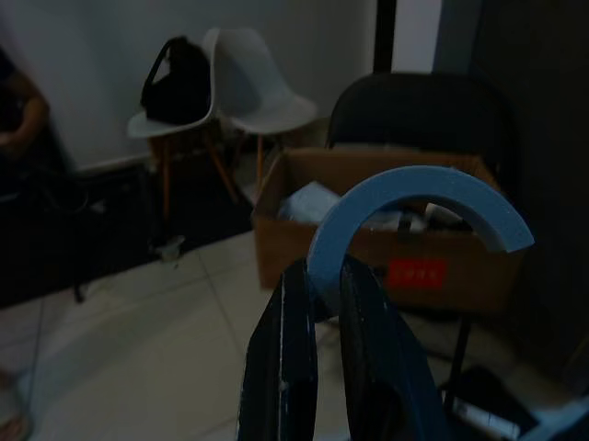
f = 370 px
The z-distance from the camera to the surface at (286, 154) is 34 inches.
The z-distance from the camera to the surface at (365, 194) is 4 inches.
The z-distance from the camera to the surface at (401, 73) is 36 inches.
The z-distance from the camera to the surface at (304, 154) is 34 inches.
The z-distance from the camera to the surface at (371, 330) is 3 inches.
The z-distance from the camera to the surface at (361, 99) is 36 inches.
